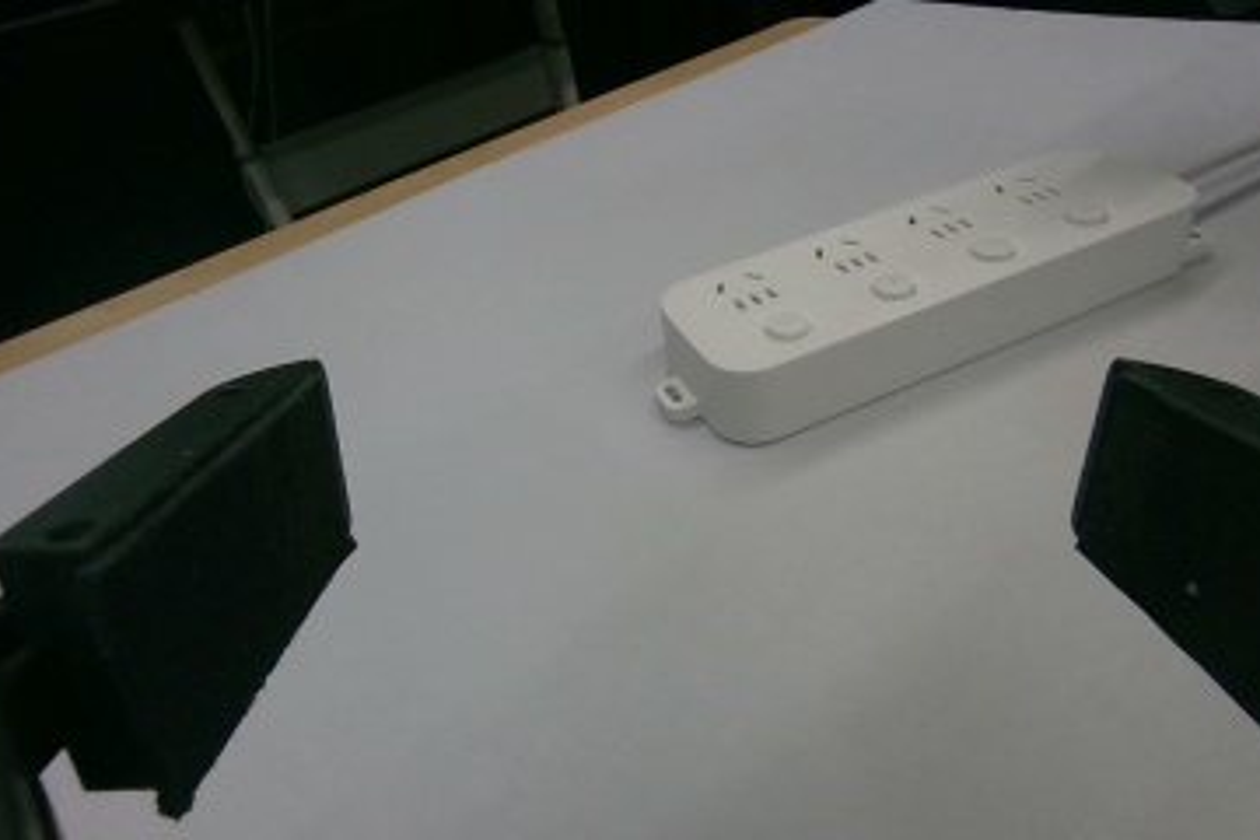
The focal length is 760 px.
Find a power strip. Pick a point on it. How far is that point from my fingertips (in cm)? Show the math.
Where the fingertips would meet: pixel (722, 433), depth ≈ 11.2 cm
Power strip: pixel (936, 292), depth ≈ 26.2 cm
Ahead = object depth - fingertip depth = 26.2 - 11.2 = 15.0 cm
Right of the fingertips ≈ 8.7 cm
Down from the fingertips ≈ -4.6 cm
Total distance = √(ahead² + right² + down²) = √(15.0² + 8.7² + (-4.6)²) = 17.9 cm
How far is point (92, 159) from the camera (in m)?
1.761
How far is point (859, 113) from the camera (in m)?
0.494
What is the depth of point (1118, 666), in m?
0.182
